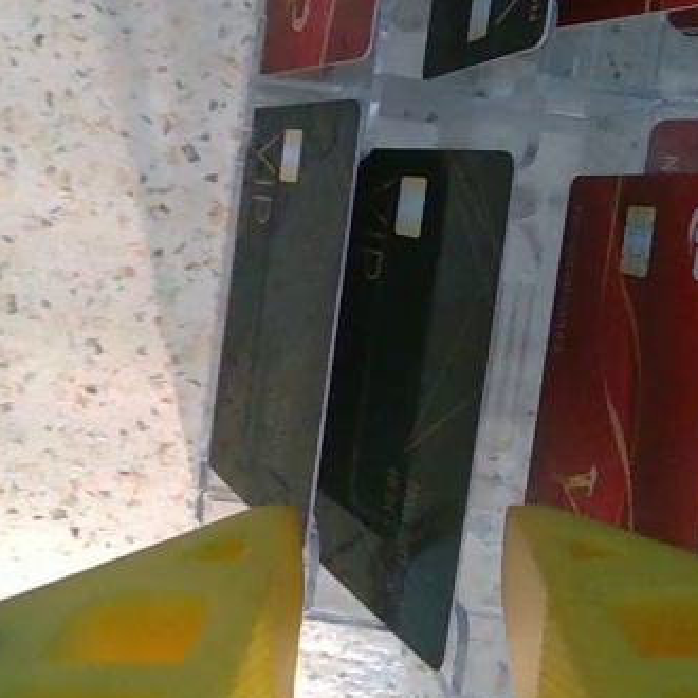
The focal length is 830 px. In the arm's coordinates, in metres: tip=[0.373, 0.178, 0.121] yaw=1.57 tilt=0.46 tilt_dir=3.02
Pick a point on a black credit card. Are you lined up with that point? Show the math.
Black credit card: pixel (419, 364)
Where the gripper would land: (383, 437)
Error right in the image ≈ 0.006 m
Error up in the image ≈ 0.013 m
Image right, in the arm's axes = (cos(yaw), sin(yaw)) = (cos(1.57), sin(1.57)) = (0.001, 1.000)
Image up, in the arm's axes = (-sin(yaw), cos(yaw)) = (-1.000, 0.001)
Move = error right * image right + error up * image up = 0.006 * (0.001, 1.000) + 0.013 * (-1.000, 0.001) = (-0.013, 0.006) m
Target = tip + move = (0.373, 0.178) + (-0.013, 0.006) = (0.360, 0.184) m
Distance to move = sqrt((-0.013)^2 + 0.006^2) = 0.014 m
Lined up (within 0.02 m)? 0.014 < 0.02, so yes
